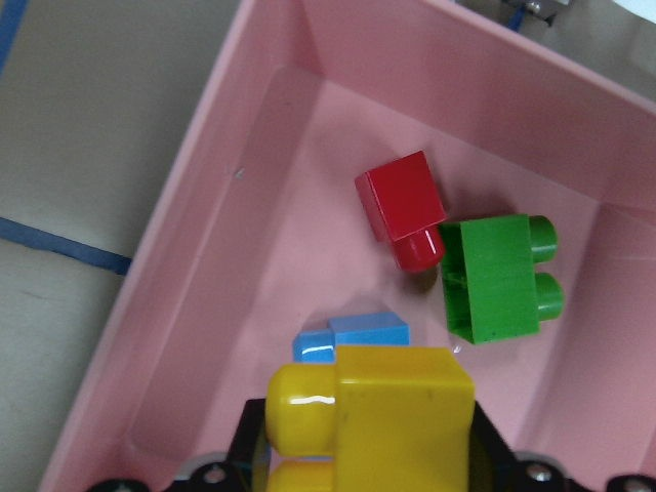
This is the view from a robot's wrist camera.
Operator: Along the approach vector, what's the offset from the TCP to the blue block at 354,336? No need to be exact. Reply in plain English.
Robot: The axial distance from the jaws to the blue block at 354,336 is 8 centimeters.
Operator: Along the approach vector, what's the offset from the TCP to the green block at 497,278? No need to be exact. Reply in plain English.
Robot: The axial distance from the jaws to the green block at 497,278 is 8 centimeters.
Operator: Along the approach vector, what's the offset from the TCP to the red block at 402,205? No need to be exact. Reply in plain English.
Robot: The axial distance from the jaws to the red block at 402,205 is 8 centimeters.
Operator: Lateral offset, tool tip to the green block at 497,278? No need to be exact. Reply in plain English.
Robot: Relative to the jaws, the side-to-side position of the green block at 497,278 is 7 centimeters to the right.
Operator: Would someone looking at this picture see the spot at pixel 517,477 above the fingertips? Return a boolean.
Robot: False.
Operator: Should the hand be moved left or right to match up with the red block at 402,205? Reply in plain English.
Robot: To bring the tool in line with the red block at 402,205, nudge it right.
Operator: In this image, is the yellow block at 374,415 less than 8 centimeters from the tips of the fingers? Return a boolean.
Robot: True
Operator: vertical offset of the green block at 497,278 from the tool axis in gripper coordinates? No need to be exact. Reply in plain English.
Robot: The TCP, moving up or down in the tool frame to center on the green block at 497,278, needs to go 3 centimeters up.
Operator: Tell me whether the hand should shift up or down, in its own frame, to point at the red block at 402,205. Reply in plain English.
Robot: For pointing at the red block at 402,205, the required vertical shift in the tool frame is up.
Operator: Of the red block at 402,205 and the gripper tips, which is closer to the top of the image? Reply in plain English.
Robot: The red block at 402,205 is closer to the top edge than the gripper tips.
